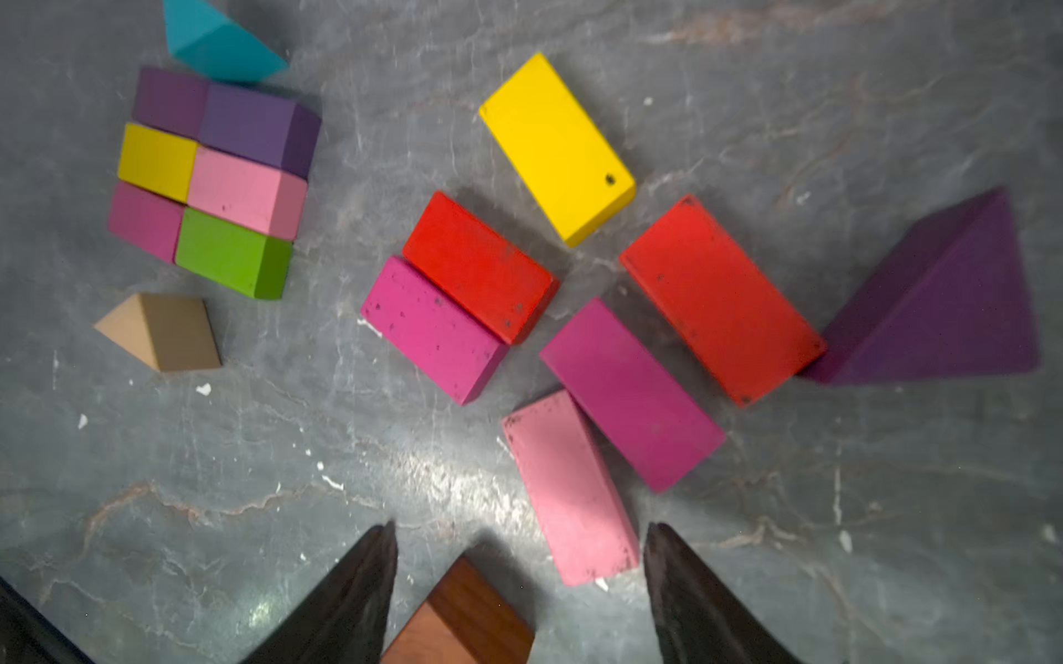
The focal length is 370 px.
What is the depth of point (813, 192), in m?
0.123
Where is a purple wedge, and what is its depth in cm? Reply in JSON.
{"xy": [943, 310], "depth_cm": 9.1}
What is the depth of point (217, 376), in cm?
20.6
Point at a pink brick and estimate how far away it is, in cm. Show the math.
Pixel: (569, 488)
Opposite edges: (533, 507), (609, 474)
Size in the image = √((609 - 533)² + (507 - 474)²) = 83 px
True size ≈ 3.0 cm
Depth = focal length × true size / size in the image = 370 × 3.0 / 83 = 13.4 cm
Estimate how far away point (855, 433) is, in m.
0.119
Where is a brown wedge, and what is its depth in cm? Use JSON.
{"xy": [460, 621], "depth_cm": 13.6}
